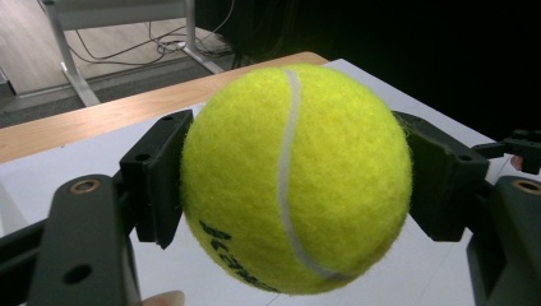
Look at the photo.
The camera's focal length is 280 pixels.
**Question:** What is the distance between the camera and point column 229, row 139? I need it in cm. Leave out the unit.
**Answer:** 6.8

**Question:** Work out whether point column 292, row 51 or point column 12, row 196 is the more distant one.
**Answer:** point column 292, row 51

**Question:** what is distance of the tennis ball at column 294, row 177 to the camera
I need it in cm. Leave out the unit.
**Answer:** 6.3

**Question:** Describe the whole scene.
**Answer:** A gripper holds a fuzzy ball above a wooden-edged table covered with white paper. In the background, a pale metal frame stands on the floor near some loose cables, and the area at the upper right is dark.

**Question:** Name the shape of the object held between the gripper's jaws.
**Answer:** Round, like a sphere.

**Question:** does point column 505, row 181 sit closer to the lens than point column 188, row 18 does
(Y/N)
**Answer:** Y

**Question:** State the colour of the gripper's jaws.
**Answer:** The gripper's jaws are black.

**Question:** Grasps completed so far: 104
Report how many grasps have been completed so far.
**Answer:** So far, 104 grasps have been completed.

